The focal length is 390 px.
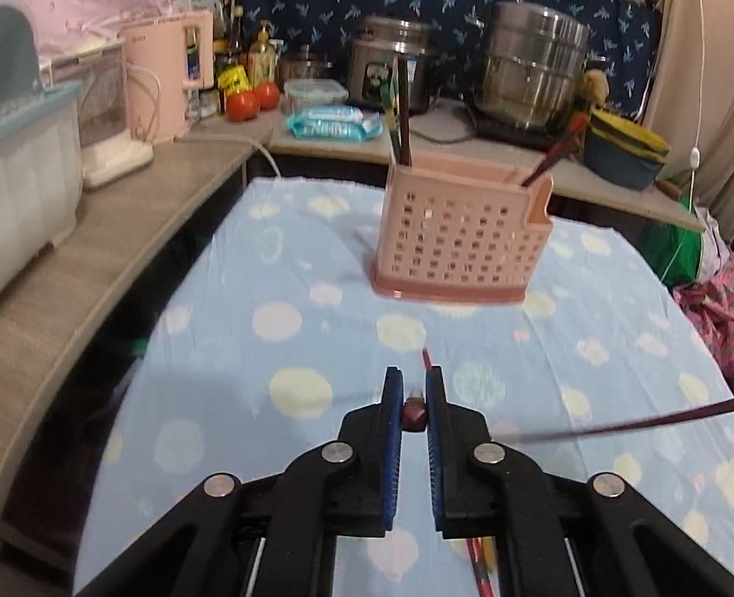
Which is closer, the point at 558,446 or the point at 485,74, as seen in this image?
the point at 558,446

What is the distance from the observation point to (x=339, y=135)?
0.735 meters

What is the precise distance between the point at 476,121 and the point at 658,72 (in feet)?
2.340

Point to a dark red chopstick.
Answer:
(414, 414)

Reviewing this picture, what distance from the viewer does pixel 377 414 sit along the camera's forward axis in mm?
99

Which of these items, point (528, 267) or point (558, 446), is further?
point (528, 267)

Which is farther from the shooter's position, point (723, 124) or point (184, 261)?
point (723, 124)

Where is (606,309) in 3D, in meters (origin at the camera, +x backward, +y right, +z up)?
(-0.434, 0.310, -0.019)

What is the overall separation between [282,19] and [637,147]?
113.9 cm

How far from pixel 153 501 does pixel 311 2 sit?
4.329 feet

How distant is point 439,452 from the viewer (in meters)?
0.084

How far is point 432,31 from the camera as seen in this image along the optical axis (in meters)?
0.841

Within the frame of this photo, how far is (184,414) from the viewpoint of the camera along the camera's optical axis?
28.2 cm

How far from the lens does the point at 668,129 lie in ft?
2.953

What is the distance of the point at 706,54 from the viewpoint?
67.3 cm

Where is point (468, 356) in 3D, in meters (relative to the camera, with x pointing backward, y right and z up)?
(-0.361, 0.097, -0.056)

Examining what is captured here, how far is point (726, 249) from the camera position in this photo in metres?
0.814

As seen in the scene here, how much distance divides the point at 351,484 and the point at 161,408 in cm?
27.5
